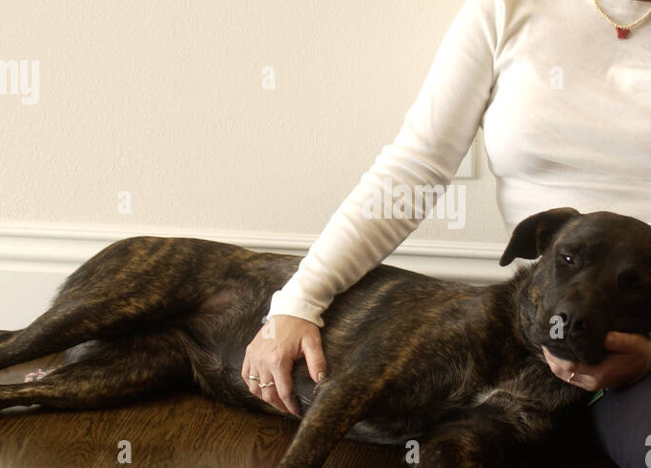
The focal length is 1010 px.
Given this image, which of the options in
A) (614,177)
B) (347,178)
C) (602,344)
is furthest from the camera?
(347,178)

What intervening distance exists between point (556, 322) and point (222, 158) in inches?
56.6

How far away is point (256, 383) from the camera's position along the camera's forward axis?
8.07 ft

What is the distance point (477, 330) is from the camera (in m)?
2.41

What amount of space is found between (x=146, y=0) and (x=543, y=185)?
1.39 meters

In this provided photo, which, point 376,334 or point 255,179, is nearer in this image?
point 376,334

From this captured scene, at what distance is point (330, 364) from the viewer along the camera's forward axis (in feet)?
8.31

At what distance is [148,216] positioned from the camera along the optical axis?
10.8 feet

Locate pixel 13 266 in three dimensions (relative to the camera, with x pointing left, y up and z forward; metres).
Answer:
(1.00, -0.10, 3.35)

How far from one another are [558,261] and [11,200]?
1902mm

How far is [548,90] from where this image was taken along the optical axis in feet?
8.25

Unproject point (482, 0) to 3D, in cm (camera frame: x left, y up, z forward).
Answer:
(-41, 61, 262)

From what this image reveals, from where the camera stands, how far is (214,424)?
2681mm

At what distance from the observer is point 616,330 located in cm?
214

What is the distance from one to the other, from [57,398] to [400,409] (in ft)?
3.08

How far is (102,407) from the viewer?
2.77 m

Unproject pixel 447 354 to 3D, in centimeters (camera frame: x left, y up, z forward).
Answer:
(-29, -29, 239)

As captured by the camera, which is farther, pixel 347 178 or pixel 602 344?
pixel 347 178

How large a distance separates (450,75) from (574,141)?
368 mm

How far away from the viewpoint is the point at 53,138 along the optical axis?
3292mm

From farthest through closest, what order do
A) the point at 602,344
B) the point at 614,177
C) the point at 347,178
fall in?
the point at 347,178
the point at 614,177
the point at 602,344

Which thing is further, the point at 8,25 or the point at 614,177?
the point at 8,25

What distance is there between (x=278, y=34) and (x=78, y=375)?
1.17 metres
